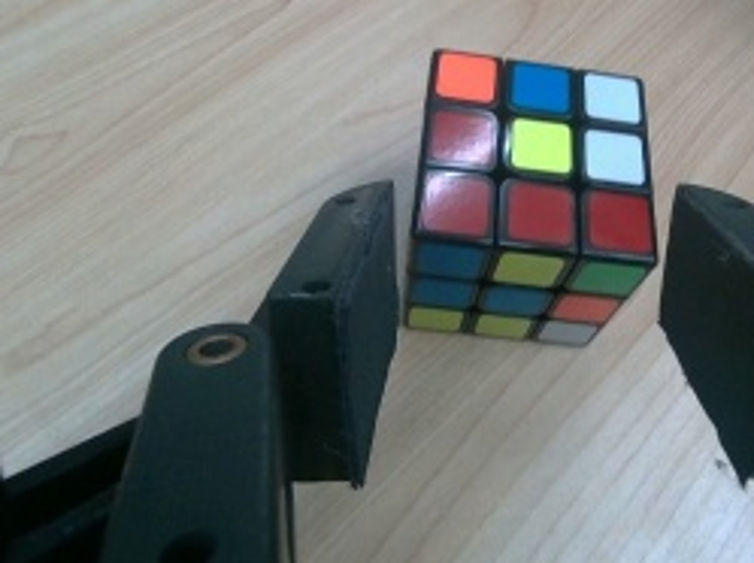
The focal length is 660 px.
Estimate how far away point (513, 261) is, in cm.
14.9
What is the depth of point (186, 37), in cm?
23.2
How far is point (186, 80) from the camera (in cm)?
22.3
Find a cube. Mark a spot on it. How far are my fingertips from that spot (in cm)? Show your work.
Where the fingertips would meet: at (528, 259), depth ~ 11.4 cm
Cube: at (531, 204), depth ~ 15.0 cm
Forward = object depth - fingertip depth = 15.0 - 11.4 = 3.6 cm
Right of the fingertips ~ 0.4 cm
Down from the fingertips ~ -1.0 cm
Straight-line distance = sqrt(forward**2 + right**2 + down**2) = sqrt(3.6**2 + 0.4**2 + (-1.0)**2) = 3.8 cm
